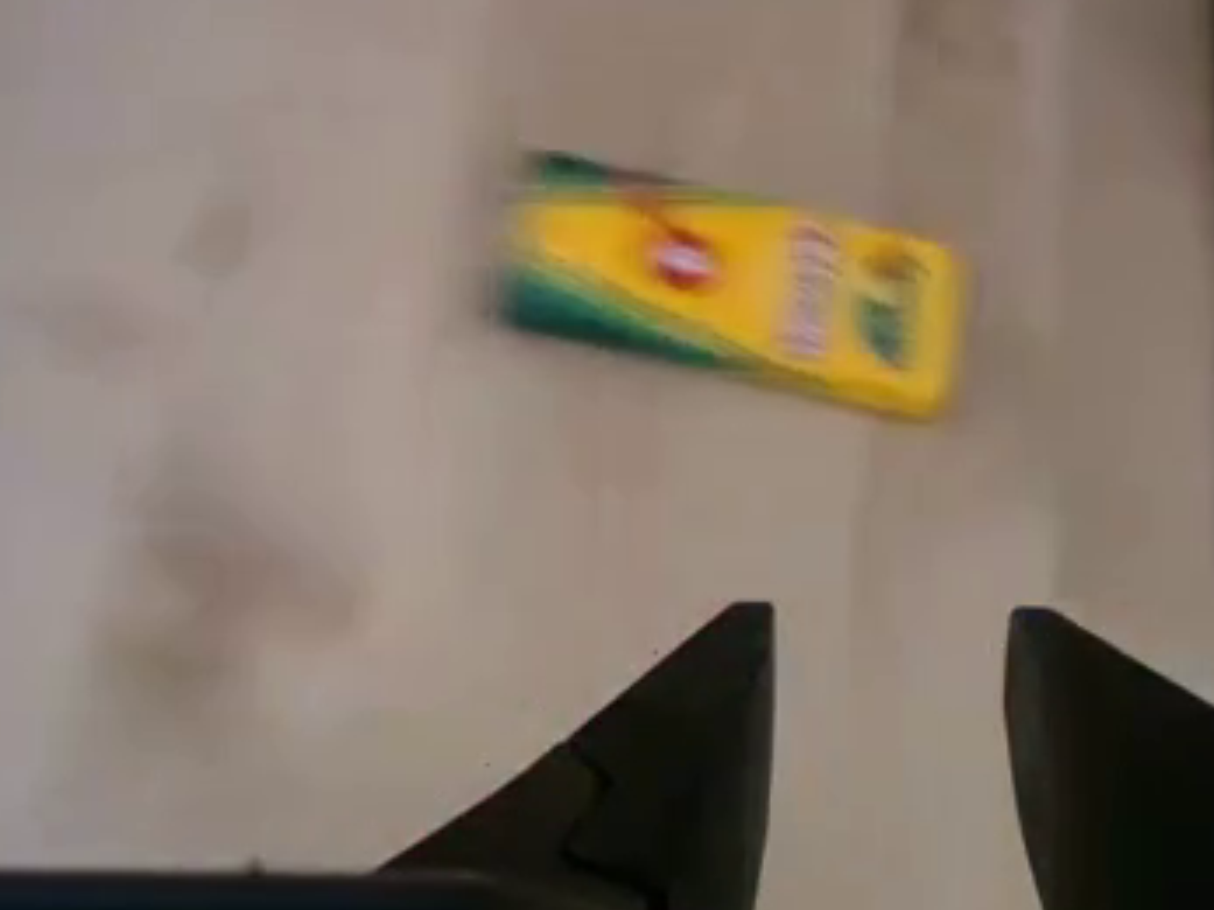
what depth is the yellow crayon box at -> 9.7in
What's the yellow crayon box's width? -> 1.5in
Measure the yellow crayon box for me, longest side. -> 3.9in
